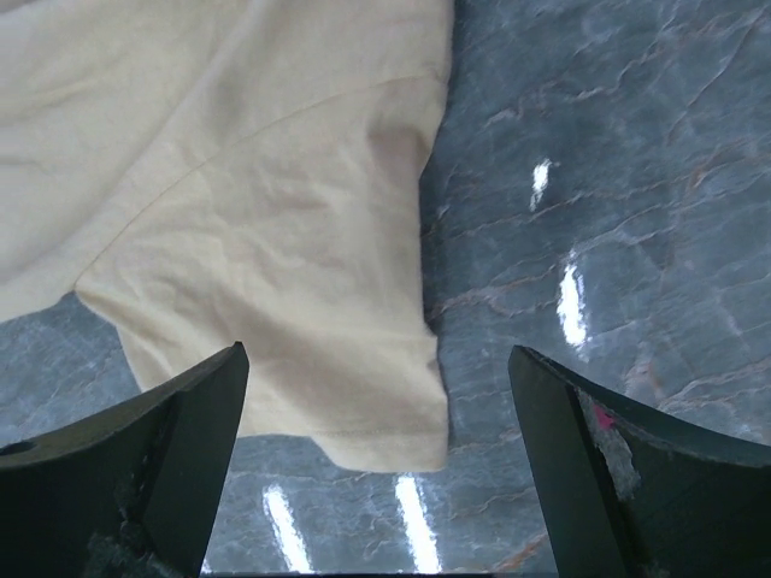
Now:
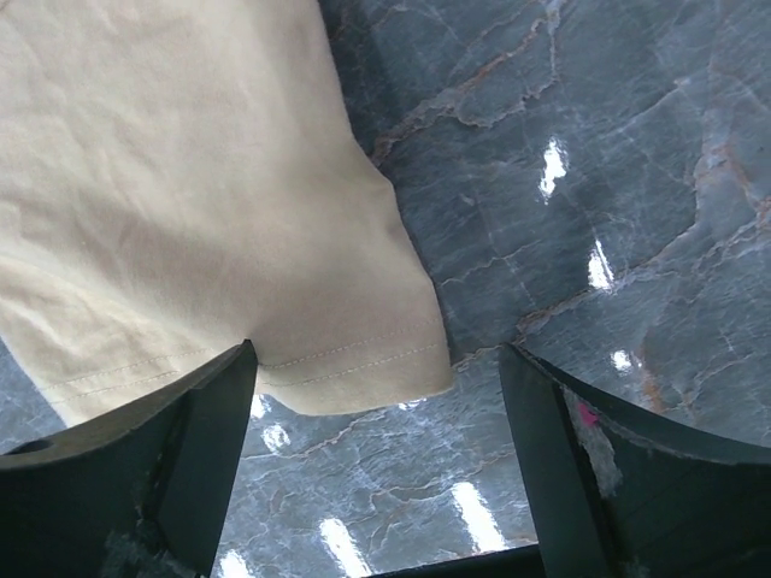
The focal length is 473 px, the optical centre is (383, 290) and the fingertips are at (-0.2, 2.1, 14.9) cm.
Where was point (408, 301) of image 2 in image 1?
[429, 407]
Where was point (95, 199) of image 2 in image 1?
[228, 292]
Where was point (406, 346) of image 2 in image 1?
[421, 436]
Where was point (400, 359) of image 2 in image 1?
[416, 445]
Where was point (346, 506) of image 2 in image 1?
[353, 523]
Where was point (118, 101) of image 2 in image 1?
[263, 239]
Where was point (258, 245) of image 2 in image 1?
[335, 348]
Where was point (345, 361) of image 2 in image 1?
[379, 440]
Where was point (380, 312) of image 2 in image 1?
[408, 410]
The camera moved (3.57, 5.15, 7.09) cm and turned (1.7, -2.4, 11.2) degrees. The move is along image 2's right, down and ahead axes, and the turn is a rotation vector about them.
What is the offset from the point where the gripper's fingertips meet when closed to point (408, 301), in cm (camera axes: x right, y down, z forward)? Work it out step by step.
Same point in image 1: (429, 407)
Lens distortion: small
Without the rotation = (429, 407) rotated by (-1.7, 2.4, -11.2) degrees = (473, 409)
Shift in y = 409 - 301 = 108 px
Pixels from centre = 409 - 290 = 119 px
Depth = (focal length × move down - pixels from centre × move ahead) / shift = (473 × 5.15 - 119 × 7.09) / 108 = (2435.95 - 843.71) / 108 = 1592.24 / 108 = 14.7 cm
Right of the camera = (x - centre x) × depth / focal length = (408 - 383) × 14.7 / 473 = 0.8 cm
Down from the camera = (y - centre y) × depth / focal length = (301 - 290) × 14.7 / 473 = 0.3 cm
Offset = (right, down, depth) - fingertips = (0.8, 0.3, 14.7) - (-0.2, 2.1, 14.9) = (1.0, -1.8, -0.2) cm
Would the fingertips close on that exact spot? maybe
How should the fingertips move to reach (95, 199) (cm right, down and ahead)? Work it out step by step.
Same point in image 1: (228, 292)
Lens distortion: small
Without the rotation = (228, 292) rotated by (-1.7, 2.4, -11.2) degrees = (254, 334)
Shift in x = 254 - 95 = 159 px
Pixels from centre = 254 - 383 = -129 px
Depth = (focal length × move right - pixels from centre × move ahead) / shift = (473 × 3.57 - (-129) × 7.09) / 159 = (1688.61 - (-914.61)) / 159 = 2603.22 / 159 = 16.4 cm
Right of the camera = (x - centre x) × depth / focal length = (95 - 383) × 16.4 / 473 = -10.0 cm
Down from the camera = (y - centre y) × depth / focal length = (199 - 290) × 16.4 / 473 = -3.2 cm
Offset = (right, down, depth) - fingertips = (-10.0, -3.2, 16.4) - (-0.2, 2.1, 14.9) = (-9.8, -5.3, 1.5) cm
Would the fingertips close on that exact spot? no
